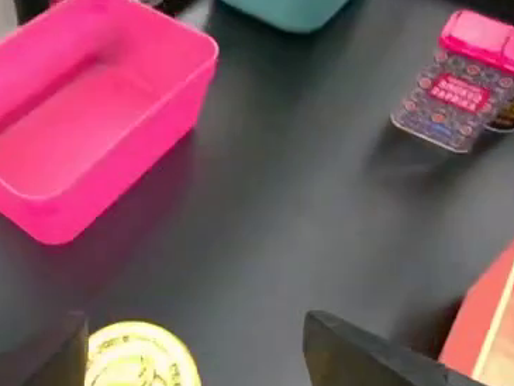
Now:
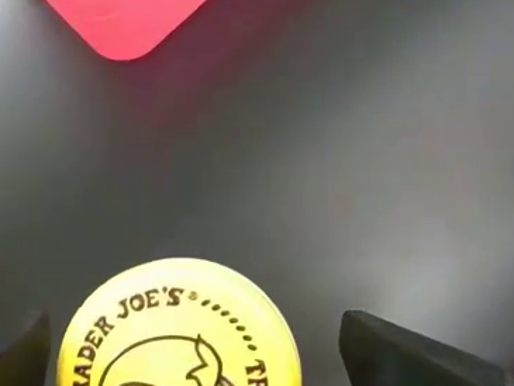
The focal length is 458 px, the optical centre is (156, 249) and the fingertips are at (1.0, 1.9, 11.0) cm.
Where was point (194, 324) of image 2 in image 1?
[138, 350]
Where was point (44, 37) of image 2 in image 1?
out of view
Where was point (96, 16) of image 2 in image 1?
[32, 218]
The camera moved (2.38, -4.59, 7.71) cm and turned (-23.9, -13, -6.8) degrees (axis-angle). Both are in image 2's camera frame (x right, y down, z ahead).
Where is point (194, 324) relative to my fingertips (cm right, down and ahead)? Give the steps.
Same point in image 1: (138, 350)
Lens distortion: small
Without the rotation = (138, 350) rotated by (23.9, 13, 6.8) degrees = (244, 159)
Shift in y = 159 − 324 = -165 px
Pixels from centre = 159 − 249 = -90 px
Depth = (focal length × move down − pixels from centre × move ahead) ÷ shift = (458 × (-4.59) − (-90) × 7.71) ÷ (-165) = (-2102.22 − (-693.9)) ÷ (-165) = -1408.32 ÷ (-165) = 8.5 cm
Right of the camera = (x − centre x) × depth ÷ focal length = (194 − 156) × 8.5 ÷ 458 = 0.7 cm
Down from the camera = (y − centre y) × depth ÷ focal length = (324 − 249) × 8.5 ÷ 458 = 1.4 cm
From the fingertips = (right, down, depth) − fingertips = (0.7, 1.4, 8.5) − (1.0, 1.9, 11.0) = (-0.3, -0.5, -2.5) cm
Is that point where the fingertips would close? maybe
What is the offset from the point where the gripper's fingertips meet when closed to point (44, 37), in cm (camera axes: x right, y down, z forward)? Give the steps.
Same point in image 1: out of view, so can't triangulate
Depth ≈ 21.9 cm
Right of the camera = (x − centre x) × depth ÷ focal length = (44 − 156) × 21.9 ÷ 458 = -5.4 cm
Down from the camera = (y − centre y) × depth ÷ focal length = (37 − 249) × 21.9 ÷ 458 = -10.1 cm
From the fingertips = (right, down, depth) − fingertips = (-5.4, -10.1, 21.9) − (1.0, 1.9, 11.0) = (-6.4, -12.0, 10.9) cm
Is that point where the fingertips would close? no
